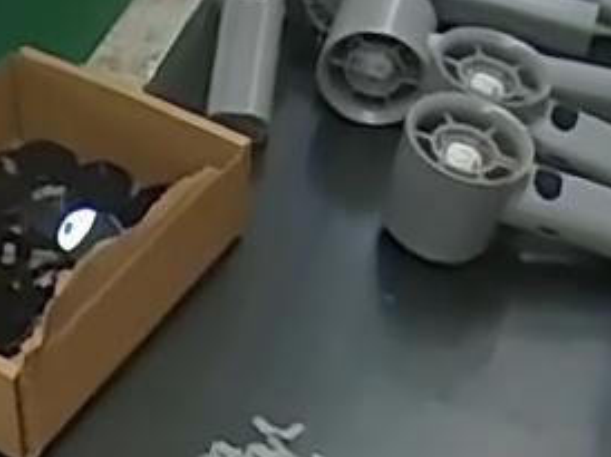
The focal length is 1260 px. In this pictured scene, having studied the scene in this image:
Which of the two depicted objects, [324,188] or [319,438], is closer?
[319,438]

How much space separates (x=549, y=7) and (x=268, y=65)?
162mm

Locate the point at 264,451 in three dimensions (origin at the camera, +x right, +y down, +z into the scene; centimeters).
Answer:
(-1.6, 8.6, 49.7)

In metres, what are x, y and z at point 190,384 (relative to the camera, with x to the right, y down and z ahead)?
(-0.047, 0.063, 0.513)

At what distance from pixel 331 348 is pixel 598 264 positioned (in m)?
0.130

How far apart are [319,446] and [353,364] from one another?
47mm

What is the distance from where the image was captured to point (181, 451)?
495mm

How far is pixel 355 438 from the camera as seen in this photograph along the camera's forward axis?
1.674 ft

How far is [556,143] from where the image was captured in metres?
0.592

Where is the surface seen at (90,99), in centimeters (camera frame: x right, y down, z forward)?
(-10.1, -6.1, 58.8)

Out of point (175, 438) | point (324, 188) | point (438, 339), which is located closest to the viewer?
point (175, 438)

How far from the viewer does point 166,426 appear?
0.499 metres

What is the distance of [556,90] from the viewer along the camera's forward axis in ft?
2.039

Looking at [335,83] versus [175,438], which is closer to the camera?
[175,438]

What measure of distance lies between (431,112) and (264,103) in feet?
0.327

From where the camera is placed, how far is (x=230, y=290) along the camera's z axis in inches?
22.06

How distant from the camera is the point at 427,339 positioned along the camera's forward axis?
557 mm

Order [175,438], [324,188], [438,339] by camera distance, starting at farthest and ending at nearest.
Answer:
[324,188] → [438,339] → [175,438]

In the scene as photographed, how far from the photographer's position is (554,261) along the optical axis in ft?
1.915

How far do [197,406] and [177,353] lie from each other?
0.087ft

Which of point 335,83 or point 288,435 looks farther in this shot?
point 335,83

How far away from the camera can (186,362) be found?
1.710ft

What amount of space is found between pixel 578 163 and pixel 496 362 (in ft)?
0.350
